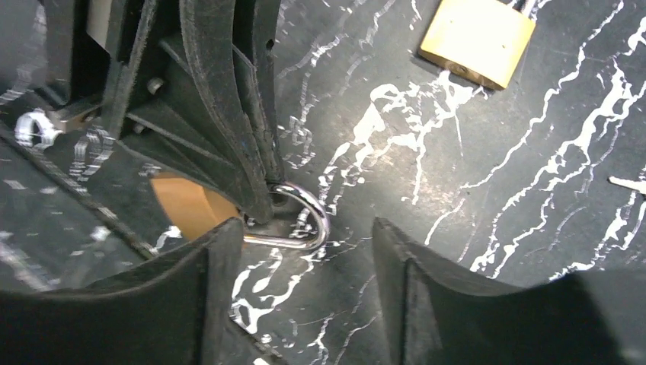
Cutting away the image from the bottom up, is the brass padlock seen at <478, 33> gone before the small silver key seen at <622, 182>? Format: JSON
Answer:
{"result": "no"}
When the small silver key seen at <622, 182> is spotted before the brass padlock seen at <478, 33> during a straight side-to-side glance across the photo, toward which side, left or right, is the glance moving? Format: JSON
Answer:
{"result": "left"}
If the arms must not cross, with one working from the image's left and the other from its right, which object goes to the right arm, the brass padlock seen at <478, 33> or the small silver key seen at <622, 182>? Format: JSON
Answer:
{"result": "the small silver key"}
